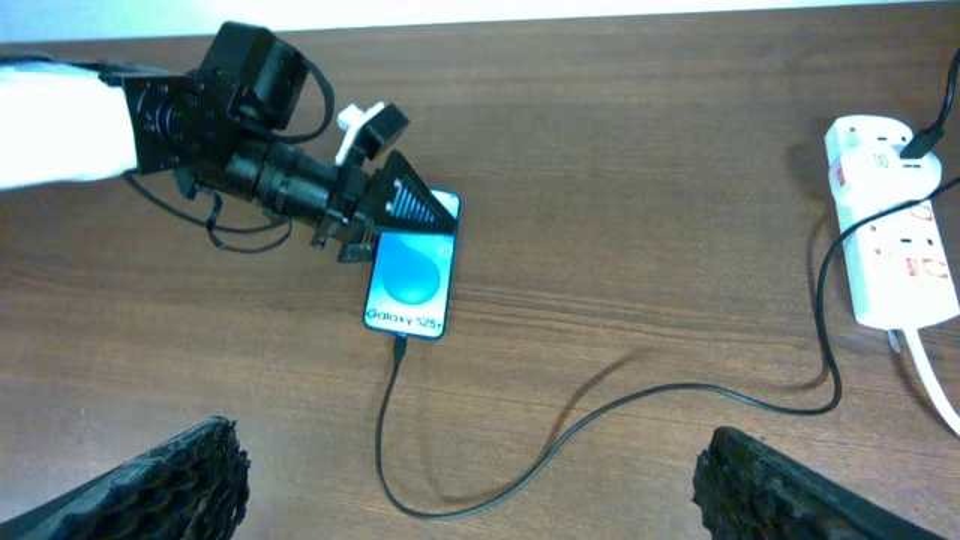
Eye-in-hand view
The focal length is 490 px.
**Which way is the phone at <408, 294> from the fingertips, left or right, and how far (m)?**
left 0.066

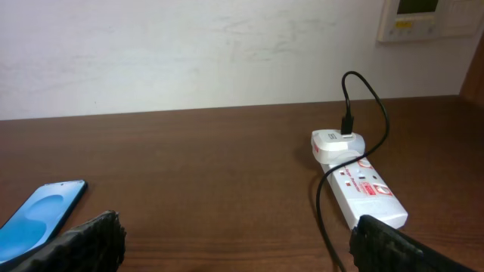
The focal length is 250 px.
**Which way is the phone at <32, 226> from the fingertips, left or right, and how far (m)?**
left 0.264

